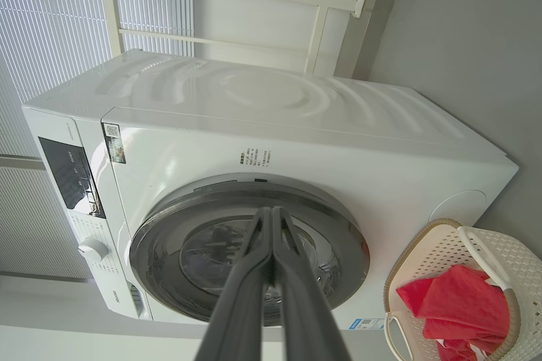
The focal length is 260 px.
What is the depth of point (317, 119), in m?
0.45
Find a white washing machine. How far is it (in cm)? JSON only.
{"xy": [185, 141], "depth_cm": 38.4}
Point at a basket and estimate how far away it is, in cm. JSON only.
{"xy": [449, 244], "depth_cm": 47.3}
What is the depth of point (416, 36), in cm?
74.9
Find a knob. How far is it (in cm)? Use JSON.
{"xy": [92, 249], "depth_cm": 51.9}
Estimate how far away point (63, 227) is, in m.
1.60
